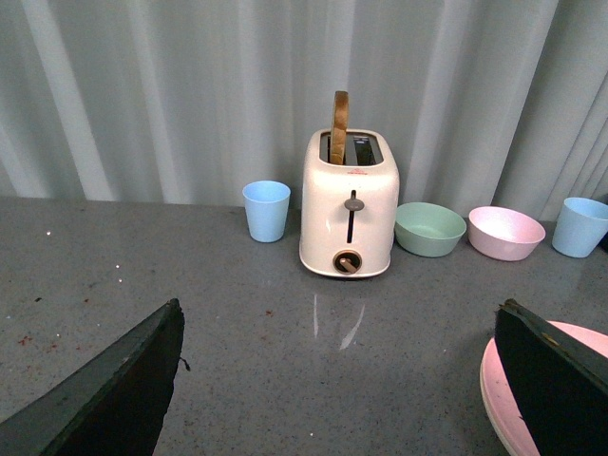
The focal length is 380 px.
how far ahead along the gripper direction is the toaster at 349,199
Answer: 14.1 inches
What's the sideways correction so the jaws line up with the toaster at 349,199?
Answer: 1.9 inches right
